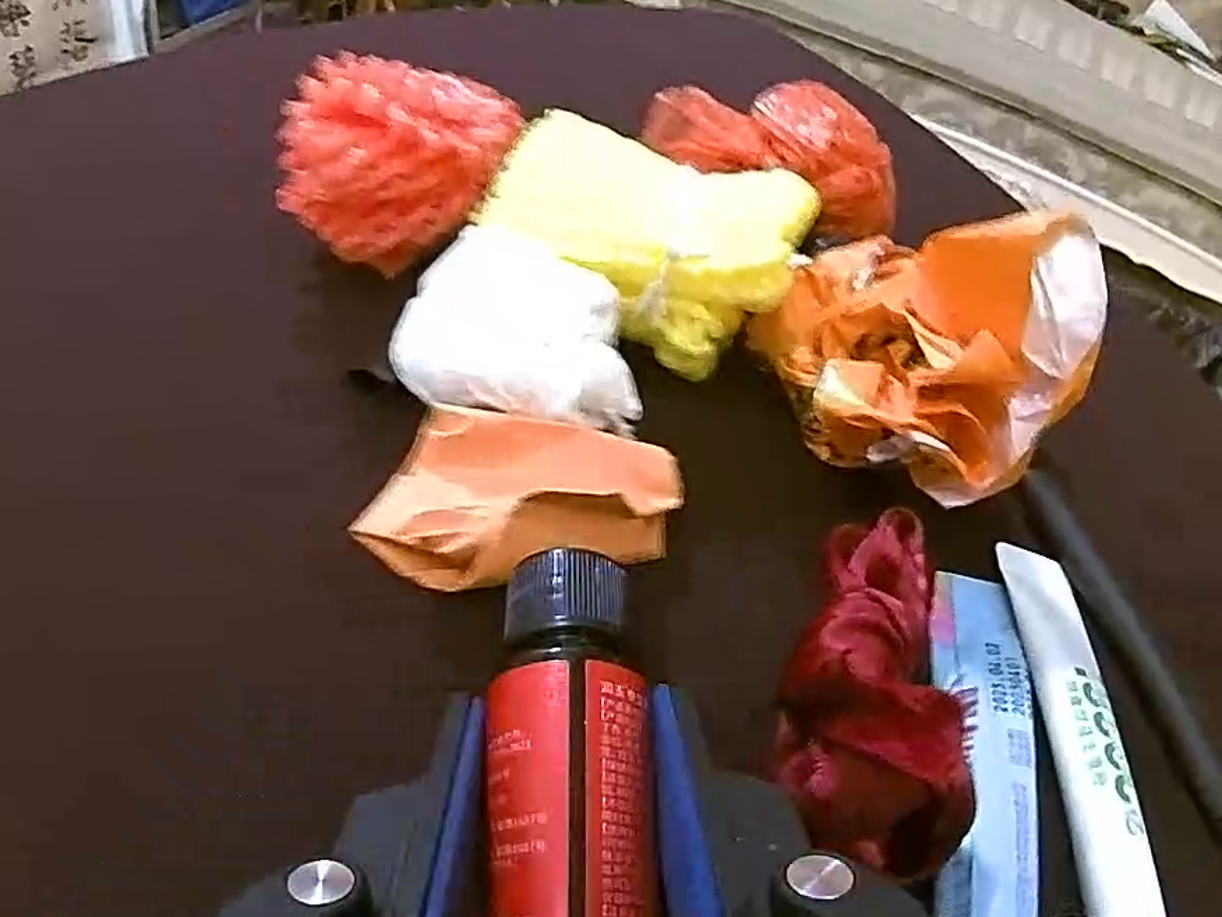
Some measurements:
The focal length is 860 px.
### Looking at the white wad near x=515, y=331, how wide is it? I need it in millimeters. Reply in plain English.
To fit around the white wad near x=515, y=331, the fingers should spread 43 mm.

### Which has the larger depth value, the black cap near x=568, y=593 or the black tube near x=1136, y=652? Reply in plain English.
Measured from the camera, the farther of the black cap near x=568, y=593 and the black tube near x=1136, y=652 is the black tube.

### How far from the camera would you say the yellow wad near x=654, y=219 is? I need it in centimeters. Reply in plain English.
The yellow wad near x=654, y=219 has a depth from the camera of 16.7 cm.

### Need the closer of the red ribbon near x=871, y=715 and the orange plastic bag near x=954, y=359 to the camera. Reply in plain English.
Comparing how far the red ribbon near x=871, y=715 and the orange plastic bag near x=954, y=359 are from the camera, the nearer is the red ribbon.

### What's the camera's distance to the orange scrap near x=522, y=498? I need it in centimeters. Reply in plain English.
The z-distance from the camera to the orange scrap near x=522, y=498 is 14.7 cm.

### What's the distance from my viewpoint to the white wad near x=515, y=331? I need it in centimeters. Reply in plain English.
The white wad near x=515, y=331 sits 15.9 cm from the camera.

